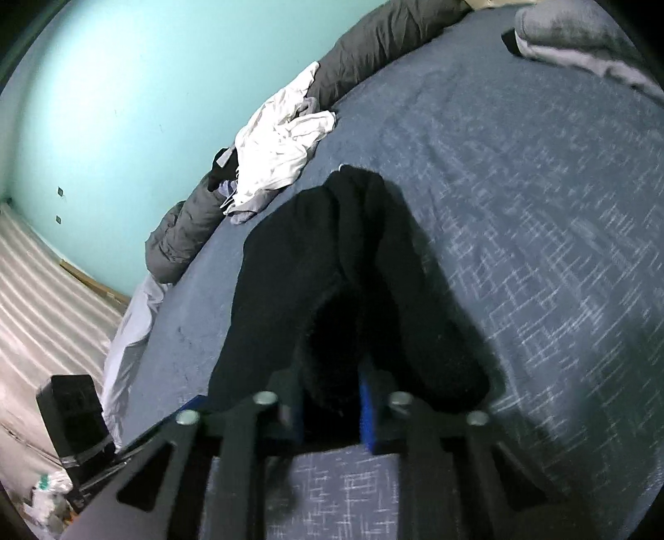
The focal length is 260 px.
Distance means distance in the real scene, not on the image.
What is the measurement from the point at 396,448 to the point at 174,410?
1.585ft

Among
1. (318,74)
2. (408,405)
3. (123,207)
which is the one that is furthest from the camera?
(123,207)

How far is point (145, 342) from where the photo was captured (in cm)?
101.4

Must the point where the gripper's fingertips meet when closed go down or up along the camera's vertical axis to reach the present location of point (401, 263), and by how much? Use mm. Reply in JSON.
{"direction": "up", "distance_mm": 51}

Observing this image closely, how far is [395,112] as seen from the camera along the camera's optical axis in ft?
1.13

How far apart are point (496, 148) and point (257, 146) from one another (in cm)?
66.1

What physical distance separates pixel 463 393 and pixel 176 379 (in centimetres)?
53.9

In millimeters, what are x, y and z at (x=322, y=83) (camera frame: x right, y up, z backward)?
(-28, 644, -625)

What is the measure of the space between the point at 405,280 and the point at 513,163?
0.438 feet

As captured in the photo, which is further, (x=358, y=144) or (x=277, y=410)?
(x=358, y=144)

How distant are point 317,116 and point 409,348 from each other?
2.244 feet

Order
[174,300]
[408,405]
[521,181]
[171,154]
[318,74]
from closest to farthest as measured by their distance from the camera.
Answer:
[408,405] < [521,181] < [318,74] < [174,300] < [171,154]

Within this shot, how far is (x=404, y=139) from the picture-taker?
0.28 meters

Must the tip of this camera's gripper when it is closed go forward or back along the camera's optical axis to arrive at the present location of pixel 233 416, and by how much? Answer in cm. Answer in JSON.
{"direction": "back", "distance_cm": 6.0}

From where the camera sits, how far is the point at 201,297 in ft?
1.88

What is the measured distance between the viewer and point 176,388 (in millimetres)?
416

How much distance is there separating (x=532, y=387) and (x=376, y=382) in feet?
0.24

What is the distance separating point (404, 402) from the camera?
75mm

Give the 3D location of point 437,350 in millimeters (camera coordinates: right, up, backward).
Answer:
(52, -32, -115)

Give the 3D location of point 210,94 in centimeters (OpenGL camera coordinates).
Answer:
(-57.6, 90.5, -85.4)

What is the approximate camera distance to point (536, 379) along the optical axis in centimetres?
7.9

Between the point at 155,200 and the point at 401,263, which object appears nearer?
the point at 401,263

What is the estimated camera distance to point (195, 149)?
40.71 inches

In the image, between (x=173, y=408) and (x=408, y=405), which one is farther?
(x=173, y=408)

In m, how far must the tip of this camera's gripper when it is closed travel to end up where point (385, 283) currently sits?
0.06

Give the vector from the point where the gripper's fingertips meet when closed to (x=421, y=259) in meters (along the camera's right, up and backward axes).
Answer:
(0.066, 0.055, -0.052)

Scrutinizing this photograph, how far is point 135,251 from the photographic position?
139.0 cm
